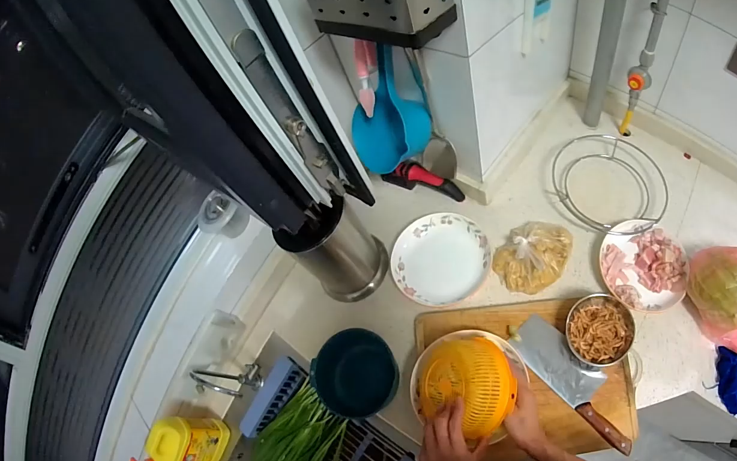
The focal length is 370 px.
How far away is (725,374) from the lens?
404mm

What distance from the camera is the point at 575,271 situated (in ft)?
2.07

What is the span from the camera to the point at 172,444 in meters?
0.57

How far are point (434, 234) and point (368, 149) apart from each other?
0.22m

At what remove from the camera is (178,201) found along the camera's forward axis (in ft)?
2.40

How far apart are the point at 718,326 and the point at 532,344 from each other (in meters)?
0.38

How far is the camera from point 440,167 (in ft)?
4.03

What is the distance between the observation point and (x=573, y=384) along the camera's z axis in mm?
521

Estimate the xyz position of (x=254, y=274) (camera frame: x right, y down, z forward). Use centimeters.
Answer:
(-25.8, 8.7, 79.9)

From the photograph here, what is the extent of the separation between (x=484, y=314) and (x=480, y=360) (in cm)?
15.3

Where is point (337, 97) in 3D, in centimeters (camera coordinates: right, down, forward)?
(-7.9, -28.6, 76.4)

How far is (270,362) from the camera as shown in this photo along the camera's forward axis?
2.580 ft

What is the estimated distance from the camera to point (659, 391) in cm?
46.6

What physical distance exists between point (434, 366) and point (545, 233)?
34.3 cm

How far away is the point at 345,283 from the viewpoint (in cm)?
75.7

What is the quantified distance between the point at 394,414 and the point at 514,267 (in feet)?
1.19

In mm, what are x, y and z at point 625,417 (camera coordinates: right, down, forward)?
(427, 313, 455)

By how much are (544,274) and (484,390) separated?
11.13 inches
